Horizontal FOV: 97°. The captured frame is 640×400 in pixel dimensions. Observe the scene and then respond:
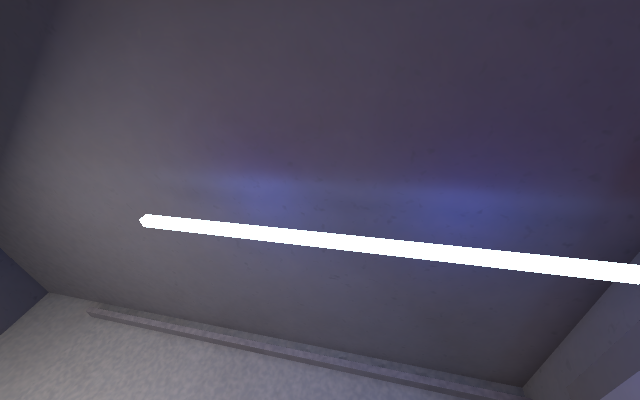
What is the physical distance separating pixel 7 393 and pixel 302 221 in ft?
11.474

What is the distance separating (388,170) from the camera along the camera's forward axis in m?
1.450

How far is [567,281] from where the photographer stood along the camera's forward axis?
1.614 meters

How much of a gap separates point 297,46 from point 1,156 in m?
2.513

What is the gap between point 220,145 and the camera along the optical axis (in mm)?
1602

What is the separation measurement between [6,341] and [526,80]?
519.2 cm

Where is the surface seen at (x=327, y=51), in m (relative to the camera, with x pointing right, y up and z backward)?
(0.031, 0.615, -1.178)

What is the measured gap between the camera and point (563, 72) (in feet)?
3.403

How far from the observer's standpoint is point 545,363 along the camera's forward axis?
2.111 meters

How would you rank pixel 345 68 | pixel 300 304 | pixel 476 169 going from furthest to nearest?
pixel 300 304 → pixel 476 169 → pixel 345 68

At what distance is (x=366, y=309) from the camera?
224.8 cm

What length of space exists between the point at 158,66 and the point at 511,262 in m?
1.805

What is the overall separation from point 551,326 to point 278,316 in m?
2.077

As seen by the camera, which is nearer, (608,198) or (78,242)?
(608,198)

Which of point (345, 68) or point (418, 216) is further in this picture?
point (418, 216)

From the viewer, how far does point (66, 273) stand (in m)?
3.191

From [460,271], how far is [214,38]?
1834 millimetres

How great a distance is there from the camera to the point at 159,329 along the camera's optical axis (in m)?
3.072

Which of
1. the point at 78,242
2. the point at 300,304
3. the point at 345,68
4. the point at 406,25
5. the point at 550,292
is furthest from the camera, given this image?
the point at 78,242

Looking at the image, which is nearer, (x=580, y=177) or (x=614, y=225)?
(x=580, y=177)

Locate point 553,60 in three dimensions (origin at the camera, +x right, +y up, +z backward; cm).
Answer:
(83.9, 50.1, -102.3)

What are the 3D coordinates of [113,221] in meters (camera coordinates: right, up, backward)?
(-1.688, -0.176, -2.327)

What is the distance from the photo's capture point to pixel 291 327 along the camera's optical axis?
2.724 meters
